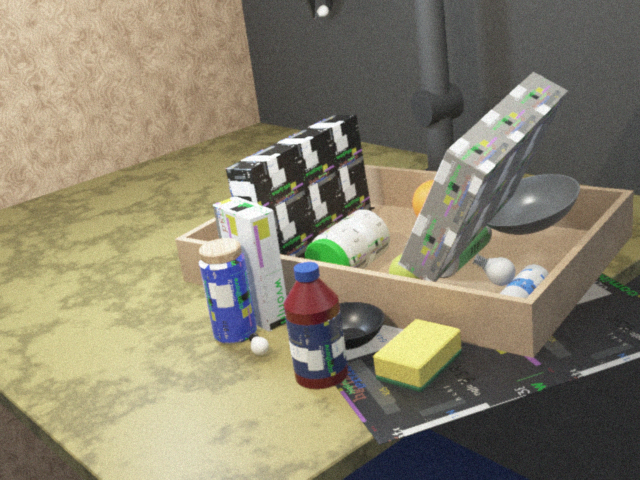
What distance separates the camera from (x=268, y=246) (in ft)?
3.836

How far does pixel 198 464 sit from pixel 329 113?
1250mm

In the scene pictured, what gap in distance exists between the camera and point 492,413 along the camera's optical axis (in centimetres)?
198.9

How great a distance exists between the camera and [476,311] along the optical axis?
1.082m

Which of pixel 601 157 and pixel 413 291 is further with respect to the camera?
pixel 601 157

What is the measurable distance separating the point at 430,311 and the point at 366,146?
89.7 centimetres

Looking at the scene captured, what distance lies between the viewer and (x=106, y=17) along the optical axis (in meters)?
1.938

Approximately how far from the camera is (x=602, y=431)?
1.752 m

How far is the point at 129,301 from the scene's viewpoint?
1357 mm

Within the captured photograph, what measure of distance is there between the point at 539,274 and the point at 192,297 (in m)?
0.530

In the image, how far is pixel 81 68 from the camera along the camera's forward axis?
6.317ft

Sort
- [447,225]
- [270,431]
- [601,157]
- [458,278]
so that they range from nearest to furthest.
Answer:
[270,431] → [447,225] → [458,278] → [601,157]

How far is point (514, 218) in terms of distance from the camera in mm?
1340

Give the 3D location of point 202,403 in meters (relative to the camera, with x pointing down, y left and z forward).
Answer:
(0.202, 0.145, 1.059)

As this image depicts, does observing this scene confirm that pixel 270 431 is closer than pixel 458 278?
Yes

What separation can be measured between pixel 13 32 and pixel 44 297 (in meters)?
0.692

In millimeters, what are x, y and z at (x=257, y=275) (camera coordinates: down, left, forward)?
(49, 86, 1175)

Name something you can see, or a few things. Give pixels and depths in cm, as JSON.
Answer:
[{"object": "bulb", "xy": [258, 344], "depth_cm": 113.7}, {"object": "bowl", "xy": [536, 204], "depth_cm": 135.1}]
